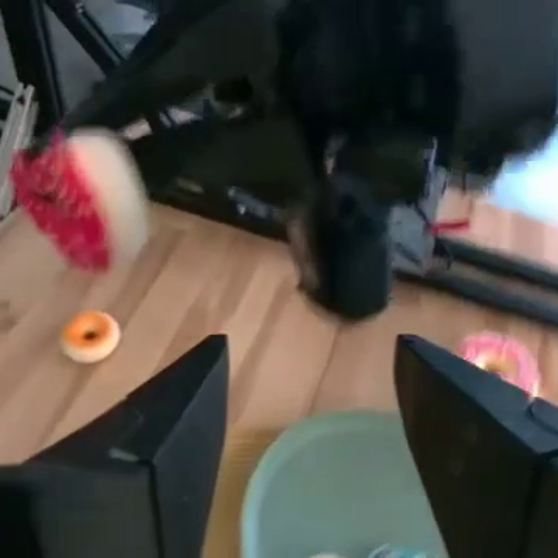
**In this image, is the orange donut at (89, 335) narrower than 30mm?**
Nope

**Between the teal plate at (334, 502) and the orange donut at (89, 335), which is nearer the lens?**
It looks like the teal plate is nearer.

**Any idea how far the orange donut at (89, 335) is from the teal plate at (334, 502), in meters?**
About 0.247m apart.

